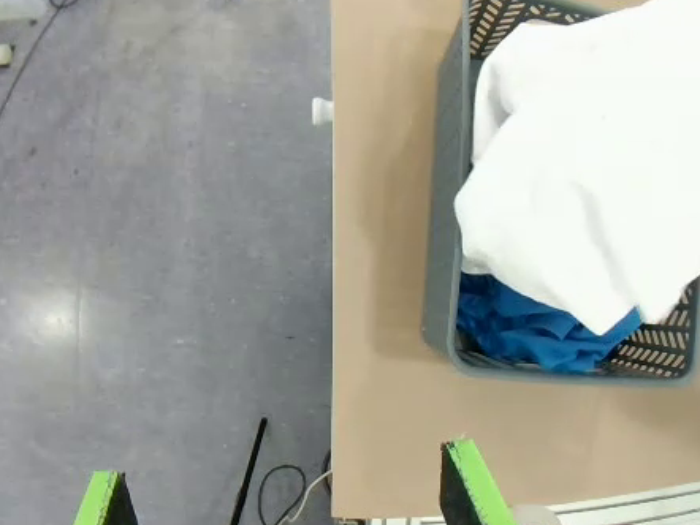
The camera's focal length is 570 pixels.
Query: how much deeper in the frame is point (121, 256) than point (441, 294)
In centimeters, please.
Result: 91.1cm.
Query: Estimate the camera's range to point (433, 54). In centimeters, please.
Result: 53.3cm.
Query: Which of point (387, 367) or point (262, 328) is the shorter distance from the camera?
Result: Point (387, 367).
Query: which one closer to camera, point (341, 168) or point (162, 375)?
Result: Point (341, 168).
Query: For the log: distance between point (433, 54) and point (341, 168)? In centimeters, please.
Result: 15.0cm.
